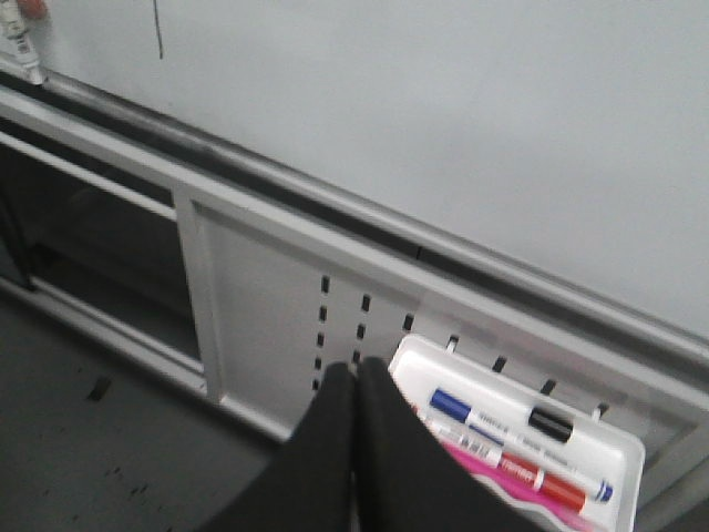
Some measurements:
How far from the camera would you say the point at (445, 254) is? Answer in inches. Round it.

That's 15 inches.

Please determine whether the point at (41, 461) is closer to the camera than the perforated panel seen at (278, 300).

No

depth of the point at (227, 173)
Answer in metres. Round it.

It's about 0.42 metres away.

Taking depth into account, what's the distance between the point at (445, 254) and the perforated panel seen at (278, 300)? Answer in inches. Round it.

About 9 inches apart.

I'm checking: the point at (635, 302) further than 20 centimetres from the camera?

Yes

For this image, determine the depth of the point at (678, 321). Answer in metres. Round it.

0.34 metres.

